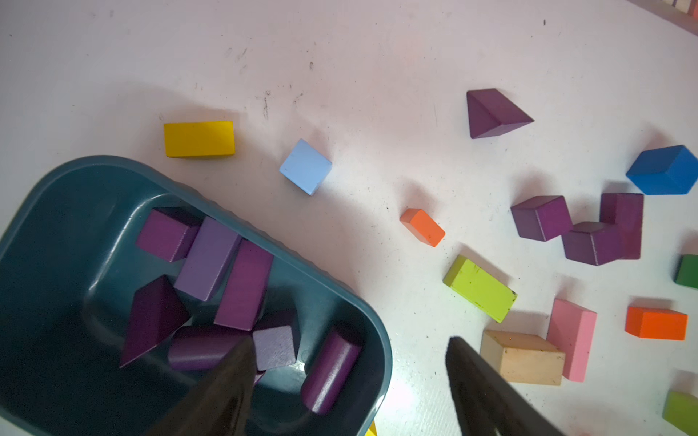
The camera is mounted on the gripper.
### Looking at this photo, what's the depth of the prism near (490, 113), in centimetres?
About 20.1 centimeters

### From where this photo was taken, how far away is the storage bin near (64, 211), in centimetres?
About 15.3 centimeters

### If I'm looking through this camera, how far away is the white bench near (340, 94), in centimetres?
About 21.7 centimeters

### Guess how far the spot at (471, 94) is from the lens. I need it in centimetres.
About 22.2 centimeters

